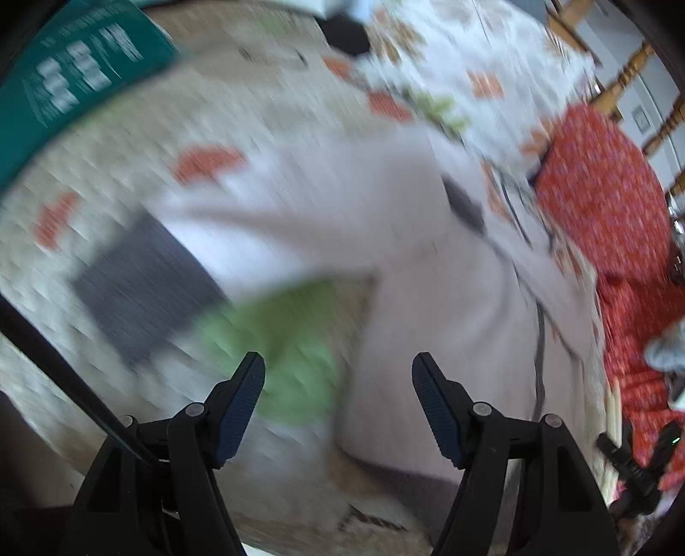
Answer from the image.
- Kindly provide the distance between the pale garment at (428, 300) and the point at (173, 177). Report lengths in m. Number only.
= 0.210
